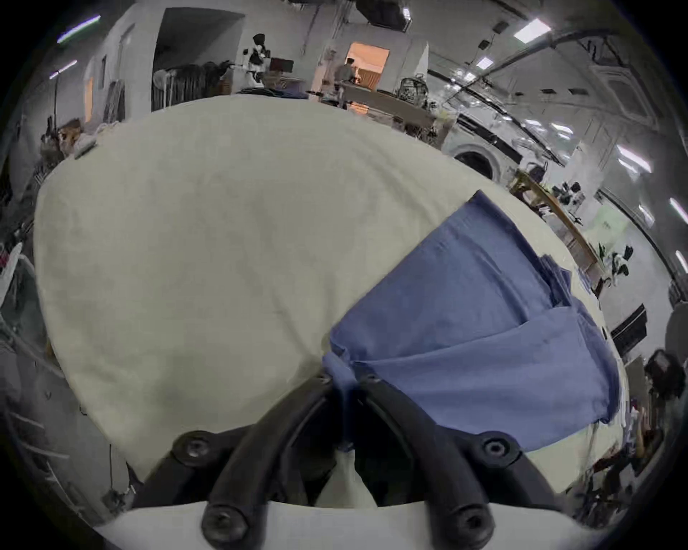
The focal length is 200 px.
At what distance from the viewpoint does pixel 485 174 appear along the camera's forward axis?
120.1 cm

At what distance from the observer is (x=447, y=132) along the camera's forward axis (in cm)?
109.4

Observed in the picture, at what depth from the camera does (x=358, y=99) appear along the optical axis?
1194 millimetres

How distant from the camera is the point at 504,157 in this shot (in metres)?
1.011

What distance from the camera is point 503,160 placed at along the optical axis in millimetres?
1032

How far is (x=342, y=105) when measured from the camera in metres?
1.388
